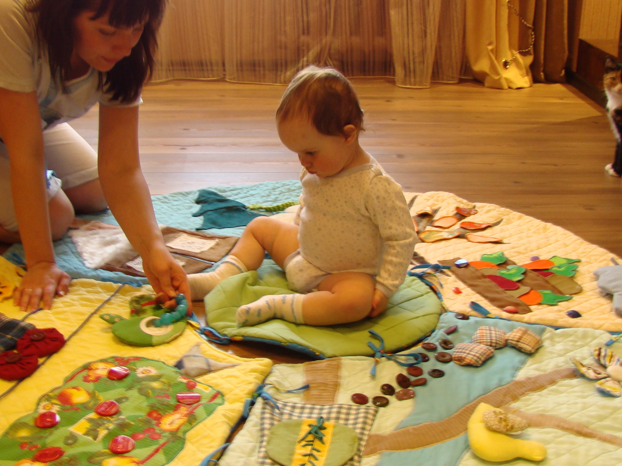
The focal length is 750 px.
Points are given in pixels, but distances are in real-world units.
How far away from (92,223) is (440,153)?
4.16ft

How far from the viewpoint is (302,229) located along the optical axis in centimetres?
159

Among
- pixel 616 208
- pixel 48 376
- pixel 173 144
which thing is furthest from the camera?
pixel 173 144

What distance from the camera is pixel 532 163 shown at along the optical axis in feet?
8.45

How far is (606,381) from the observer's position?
1.36 metres

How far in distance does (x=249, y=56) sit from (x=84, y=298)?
7.49 ft

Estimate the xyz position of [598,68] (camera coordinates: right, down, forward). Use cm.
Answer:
(130, -74, 342)

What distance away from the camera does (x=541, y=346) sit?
1473 millimetres

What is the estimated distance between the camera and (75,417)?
123 centimetres

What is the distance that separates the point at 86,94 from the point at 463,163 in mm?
1352

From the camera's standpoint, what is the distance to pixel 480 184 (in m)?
2.37

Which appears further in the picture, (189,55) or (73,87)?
(189,55)

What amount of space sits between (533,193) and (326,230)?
3.35 feet

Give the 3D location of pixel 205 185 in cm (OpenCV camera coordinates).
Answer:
(-33, -15, 232)

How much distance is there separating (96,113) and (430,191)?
1.49 meters

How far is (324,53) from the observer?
366 centimetres

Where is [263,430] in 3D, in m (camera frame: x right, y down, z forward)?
(-0.08, 0.32, 1.23)

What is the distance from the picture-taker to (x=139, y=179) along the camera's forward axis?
5.55 ft

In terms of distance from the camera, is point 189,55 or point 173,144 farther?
point 189,55

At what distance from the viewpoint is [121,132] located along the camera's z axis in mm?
1679

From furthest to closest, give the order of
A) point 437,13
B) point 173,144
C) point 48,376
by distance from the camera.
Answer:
1. point 437,13
2. point 173,144
3. point 48,376

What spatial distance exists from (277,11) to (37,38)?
222 cm

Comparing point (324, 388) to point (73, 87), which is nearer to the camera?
point (324, 388)
